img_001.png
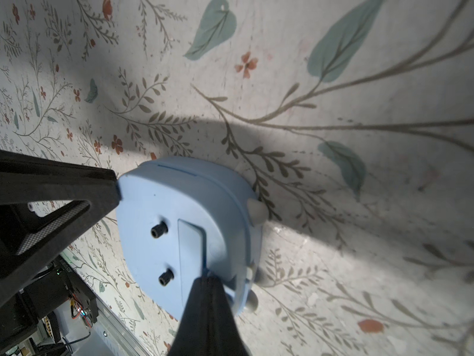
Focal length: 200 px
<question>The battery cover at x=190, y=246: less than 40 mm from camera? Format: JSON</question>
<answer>{"result": false}</answer>
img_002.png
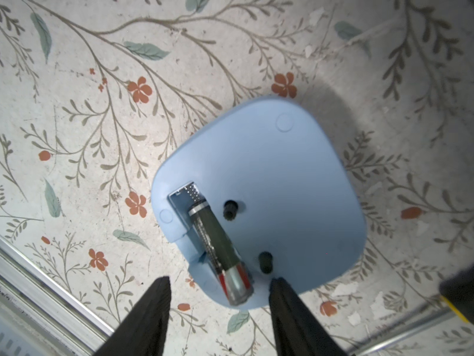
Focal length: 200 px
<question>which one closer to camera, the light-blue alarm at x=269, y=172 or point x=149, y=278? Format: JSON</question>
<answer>{"result": "light-blue alarm at x=269, y=172"}</answer>
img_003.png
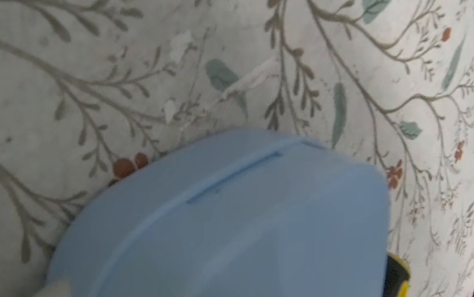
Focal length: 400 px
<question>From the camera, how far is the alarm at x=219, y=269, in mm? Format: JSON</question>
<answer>{"result_mm": 73}</answer>
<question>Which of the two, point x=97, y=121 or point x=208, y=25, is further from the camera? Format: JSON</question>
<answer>{"result": "point x=208, y=25"}</answer>
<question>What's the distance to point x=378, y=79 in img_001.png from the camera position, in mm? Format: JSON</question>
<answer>{"result_mm": 82}</answer>
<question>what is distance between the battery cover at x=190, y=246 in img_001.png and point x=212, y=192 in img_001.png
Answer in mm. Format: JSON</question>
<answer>{"result_mm": 27}</answer>
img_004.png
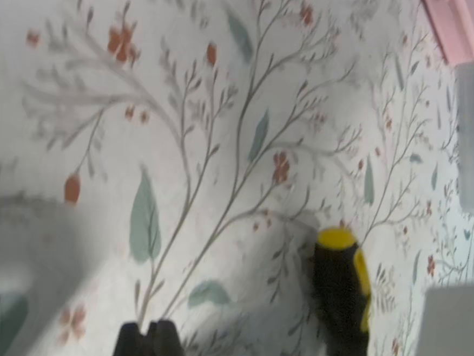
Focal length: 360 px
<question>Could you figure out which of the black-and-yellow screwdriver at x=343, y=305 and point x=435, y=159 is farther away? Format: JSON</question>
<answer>{"result": "point x=435, y=159"}</answer>
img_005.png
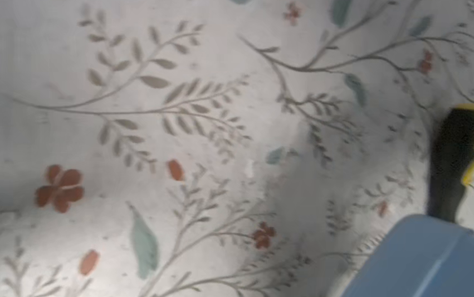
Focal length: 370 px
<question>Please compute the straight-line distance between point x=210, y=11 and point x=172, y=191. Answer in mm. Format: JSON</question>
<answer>{"result_mm": 71}</answer>
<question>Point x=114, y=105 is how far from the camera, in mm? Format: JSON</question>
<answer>{"result_mm": 134}</answer>
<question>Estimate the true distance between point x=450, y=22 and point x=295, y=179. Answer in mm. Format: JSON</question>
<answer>{"result_mm": 164}</answer>
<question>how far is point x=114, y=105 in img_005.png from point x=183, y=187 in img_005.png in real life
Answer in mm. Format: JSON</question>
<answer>{"result_mm": 44}</answer>
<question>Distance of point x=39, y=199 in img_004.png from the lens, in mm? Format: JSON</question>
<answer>{"result_mm": 95}</answer>
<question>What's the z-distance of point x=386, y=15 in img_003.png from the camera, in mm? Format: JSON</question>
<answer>{"result_mm": 183}</answer>
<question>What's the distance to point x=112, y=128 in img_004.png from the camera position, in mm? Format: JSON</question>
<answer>{"result_mm": 115}</answer>
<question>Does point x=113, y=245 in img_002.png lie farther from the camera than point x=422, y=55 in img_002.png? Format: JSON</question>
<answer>{"result": true}</answer>
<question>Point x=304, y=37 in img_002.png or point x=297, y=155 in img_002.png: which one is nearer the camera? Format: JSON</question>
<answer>{"result": "point x=297, y=155 in img_002.png"}</answer>
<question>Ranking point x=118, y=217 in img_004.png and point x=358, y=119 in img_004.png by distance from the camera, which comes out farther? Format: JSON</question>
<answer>{"result": "point x=358, y=119 in img_004.png"}</answer>
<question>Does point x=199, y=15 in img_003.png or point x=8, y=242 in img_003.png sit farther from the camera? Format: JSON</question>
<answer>{"result": "point x=199, y=15 in img_003.png"}</answer>
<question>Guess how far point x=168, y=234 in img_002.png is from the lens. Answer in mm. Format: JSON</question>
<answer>{"result_mm": 99}</answer>
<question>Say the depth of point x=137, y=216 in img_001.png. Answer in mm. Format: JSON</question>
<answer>{"result_mm": 114}</answer>
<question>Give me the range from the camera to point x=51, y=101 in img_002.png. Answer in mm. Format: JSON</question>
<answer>{"result_mm": 129}</answer>
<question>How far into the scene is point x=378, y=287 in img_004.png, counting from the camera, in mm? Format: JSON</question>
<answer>{"result_mm": 286}</answer>
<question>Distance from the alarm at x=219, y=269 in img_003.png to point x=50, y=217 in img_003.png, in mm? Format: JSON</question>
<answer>{"result_mm": 43}</answer>
